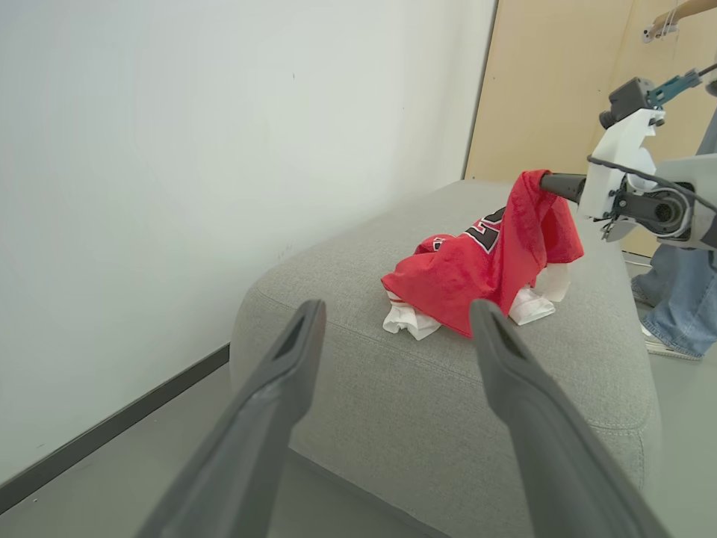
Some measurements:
> How far away from the viewer does the point at (346, 503) sit?
The point at (346, 503) sits about 58.9 cm away.
> Could you check which is nearer to the camera, the point at (456, 468) or the point at (429, 185)?
That would be the point at (456, 468).
> Find the depth of the point at (374, 480).
46.5 cm.
> I want to know how far the point at (405, 124) is from the point at (374, 480).
About 112.5 cm.
> How much distance lies between the point at (346, 503) and the point at (456, 468), point to point?
That's roughly 28.0 cm.
> How far back from the lens is the point at (405, 124)?
Close to 126.4 cm.
> Is the distance from the camera to the point at (501, 471) greater than the distance to the point at (583, 57)?
no
